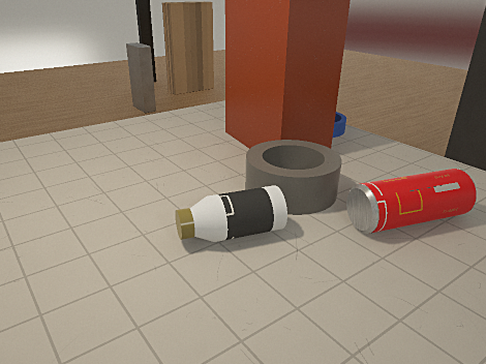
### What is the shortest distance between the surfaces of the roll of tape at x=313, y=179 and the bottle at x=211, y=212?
10 mm.

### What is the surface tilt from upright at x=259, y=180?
0°.

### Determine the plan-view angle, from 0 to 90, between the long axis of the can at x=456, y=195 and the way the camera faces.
70°.

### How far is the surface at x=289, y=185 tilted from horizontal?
90°.

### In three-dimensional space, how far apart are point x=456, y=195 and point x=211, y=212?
260 mm.

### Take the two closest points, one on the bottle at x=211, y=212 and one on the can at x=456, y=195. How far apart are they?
77 mm.

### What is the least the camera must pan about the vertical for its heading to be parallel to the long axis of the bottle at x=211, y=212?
69°.

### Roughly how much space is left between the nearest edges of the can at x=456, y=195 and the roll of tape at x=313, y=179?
25 mm.

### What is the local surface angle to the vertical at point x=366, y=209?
1°.

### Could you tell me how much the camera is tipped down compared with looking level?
27°.

